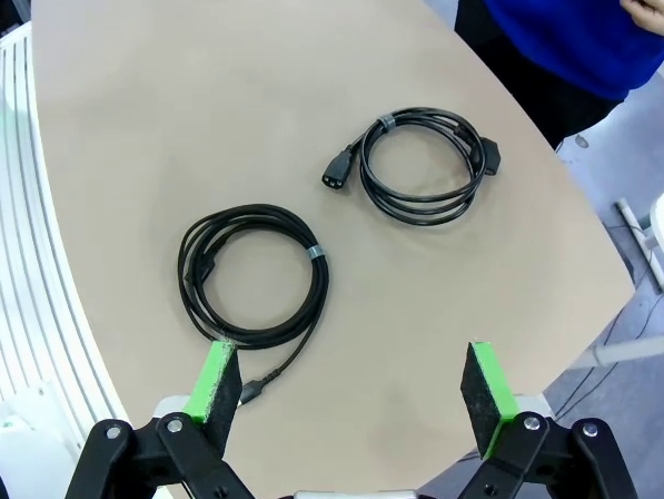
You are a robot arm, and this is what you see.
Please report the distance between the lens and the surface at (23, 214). 20.3 in
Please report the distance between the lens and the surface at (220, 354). 4.9 in
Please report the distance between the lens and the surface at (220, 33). 18.9 in
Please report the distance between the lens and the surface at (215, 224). 14.7 in
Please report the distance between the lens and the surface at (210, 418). 3.9 in
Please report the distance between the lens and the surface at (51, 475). 14.9 in
